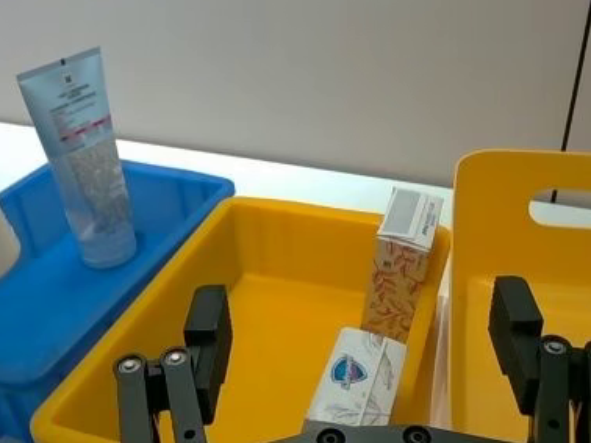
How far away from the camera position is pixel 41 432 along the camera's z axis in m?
0.304

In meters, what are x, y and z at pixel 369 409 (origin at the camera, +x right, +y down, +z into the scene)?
(0.032, 0.080, 0.258)

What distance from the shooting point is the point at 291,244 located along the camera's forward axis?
46.9 centimetres

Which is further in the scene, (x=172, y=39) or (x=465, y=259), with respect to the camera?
(x=172, y=39)

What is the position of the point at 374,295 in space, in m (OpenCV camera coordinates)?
(0.049, 0.045, 0.376)

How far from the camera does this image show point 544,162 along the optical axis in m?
0.400

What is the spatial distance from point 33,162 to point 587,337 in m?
0.609

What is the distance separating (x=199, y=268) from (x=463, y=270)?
0.196 metres

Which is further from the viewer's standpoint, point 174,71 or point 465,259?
point 174,71

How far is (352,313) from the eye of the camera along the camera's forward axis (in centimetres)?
45.0

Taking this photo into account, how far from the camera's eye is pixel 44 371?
340 millimetres

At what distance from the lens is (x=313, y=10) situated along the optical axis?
1.858 feet

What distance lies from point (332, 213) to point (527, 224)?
14.2 cm

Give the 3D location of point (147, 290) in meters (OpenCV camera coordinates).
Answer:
(-0.093, 0.044, 0.395)

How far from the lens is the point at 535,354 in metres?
0.148

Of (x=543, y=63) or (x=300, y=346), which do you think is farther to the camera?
(x=543, y=63)

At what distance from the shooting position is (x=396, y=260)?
35.6cm

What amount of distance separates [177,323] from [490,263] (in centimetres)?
23.6

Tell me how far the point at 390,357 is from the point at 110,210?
29.7cm

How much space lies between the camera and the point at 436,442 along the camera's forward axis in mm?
116

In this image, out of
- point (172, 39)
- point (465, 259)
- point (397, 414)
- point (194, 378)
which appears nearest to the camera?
point (194, 378)

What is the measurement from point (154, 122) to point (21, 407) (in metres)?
0.419

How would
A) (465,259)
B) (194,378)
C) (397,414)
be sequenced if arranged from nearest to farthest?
(194,378) → (397,414) → (465,259)
